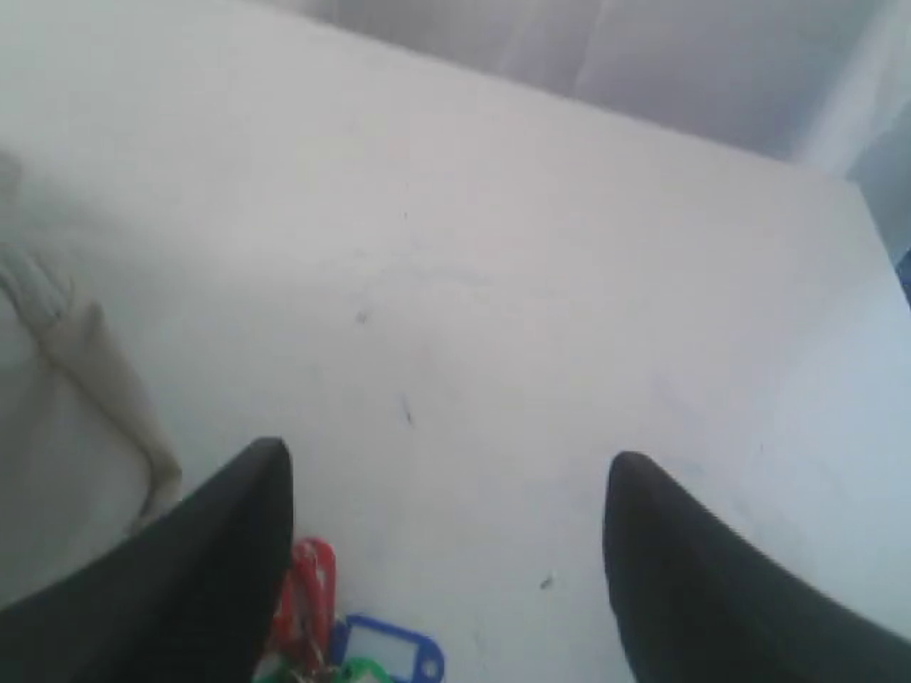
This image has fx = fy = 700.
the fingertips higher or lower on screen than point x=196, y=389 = lower
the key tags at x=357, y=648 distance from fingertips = 20 centimeters
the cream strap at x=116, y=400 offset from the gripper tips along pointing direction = 15 centimeters
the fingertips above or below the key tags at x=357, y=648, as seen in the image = above
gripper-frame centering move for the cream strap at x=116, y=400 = 13 centimeters left, 6 centimeters down
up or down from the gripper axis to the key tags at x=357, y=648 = down
